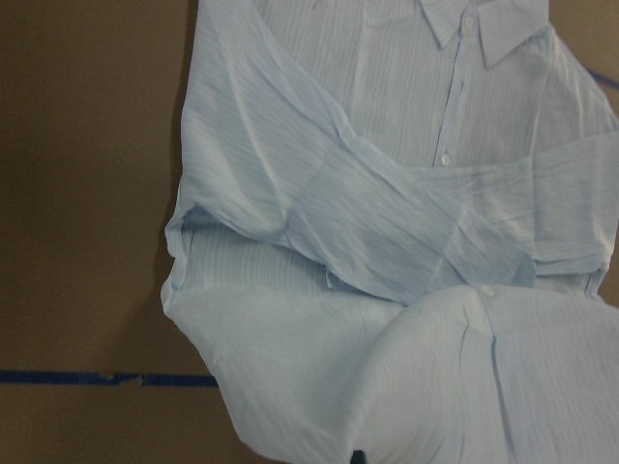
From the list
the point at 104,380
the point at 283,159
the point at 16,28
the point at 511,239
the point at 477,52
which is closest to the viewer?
the point at 16,28

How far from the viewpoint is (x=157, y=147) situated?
14.69 inches

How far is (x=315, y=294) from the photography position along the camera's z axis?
0.437m

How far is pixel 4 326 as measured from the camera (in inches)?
13.32

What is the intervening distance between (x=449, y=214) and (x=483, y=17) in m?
0.219

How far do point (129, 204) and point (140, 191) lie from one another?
0.045ft

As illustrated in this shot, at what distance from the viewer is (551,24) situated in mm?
539

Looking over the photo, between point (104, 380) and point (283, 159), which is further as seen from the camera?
point (283, 159)

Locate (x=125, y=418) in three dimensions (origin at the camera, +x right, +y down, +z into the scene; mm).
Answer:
(-155, 154, 376)

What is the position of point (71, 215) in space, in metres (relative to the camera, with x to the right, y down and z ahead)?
(-0.187, -0.015, 0.351)

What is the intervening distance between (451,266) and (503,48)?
253 mm

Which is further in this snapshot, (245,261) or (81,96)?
(245,261)

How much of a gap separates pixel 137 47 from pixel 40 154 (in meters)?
0.113

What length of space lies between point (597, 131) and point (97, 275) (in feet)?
2.009

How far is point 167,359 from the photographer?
387 millimetres

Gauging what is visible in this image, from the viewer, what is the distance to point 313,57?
0.421 m

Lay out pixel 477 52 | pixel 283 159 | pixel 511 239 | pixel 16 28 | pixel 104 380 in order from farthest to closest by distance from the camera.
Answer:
pixel 511 239
pixel 477 52
pixel 283 159
pixel 104 380
pixel 16 28

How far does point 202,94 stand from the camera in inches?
15.07

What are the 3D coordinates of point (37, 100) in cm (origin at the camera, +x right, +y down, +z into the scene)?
(-20.5, -10.1, 33.7)

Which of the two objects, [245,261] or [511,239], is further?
[511,239]

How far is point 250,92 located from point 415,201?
0.204 meters

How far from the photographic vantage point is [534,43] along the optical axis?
1.723 feet

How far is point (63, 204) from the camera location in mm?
349
